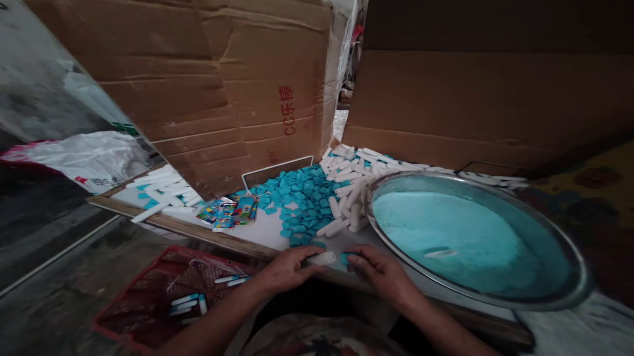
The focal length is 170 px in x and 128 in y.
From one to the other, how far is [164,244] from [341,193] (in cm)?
125.0

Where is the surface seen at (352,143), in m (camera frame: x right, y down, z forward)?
(0.136, -0.177, 0.659)

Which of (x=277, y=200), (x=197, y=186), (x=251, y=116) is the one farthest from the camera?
(x=277, y=200)

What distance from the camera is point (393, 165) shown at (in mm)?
605

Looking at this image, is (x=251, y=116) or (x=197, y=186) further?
(x=197, y=186)

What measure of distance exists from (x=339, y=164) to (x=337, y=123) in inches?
18.62

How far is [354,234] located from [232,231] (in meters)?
0.30

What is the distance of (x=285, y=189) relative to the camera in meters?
0.49

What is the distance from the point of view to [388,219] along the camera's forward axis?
408mm

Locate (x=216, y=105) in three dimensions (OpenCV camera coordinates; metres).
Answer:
(-0.181, -0.174, 0.293)

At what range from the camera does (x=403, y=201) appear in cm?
46.5

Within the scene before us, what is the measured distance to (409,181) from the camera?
507 millimetres

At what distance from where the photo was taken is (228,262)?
708 mm

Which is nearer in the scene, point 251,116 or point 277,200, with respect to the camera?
point 251,116

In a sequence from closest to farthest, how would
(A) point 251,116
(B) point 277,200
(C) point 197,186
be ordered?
(A) point 251,116 < (C) point 197,186 < (B) point 277,200

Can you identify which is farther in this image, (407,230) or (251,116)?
(407,230)

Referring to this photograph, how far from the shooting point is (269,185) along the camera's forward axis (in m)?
0.50

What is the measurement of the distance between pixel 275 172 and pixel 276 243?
0.859 feet

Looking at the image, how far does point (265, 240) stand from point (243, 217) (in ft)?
0.30

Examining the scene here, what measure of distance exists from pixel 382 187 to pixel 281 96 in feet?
1.28

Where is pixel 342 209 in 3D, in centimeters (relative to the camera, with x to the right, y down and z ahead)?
(6.9, 11.6, 45.7)

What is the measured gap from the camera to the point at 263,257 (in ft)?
1.16

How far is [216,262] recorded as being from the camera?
0.73 meters
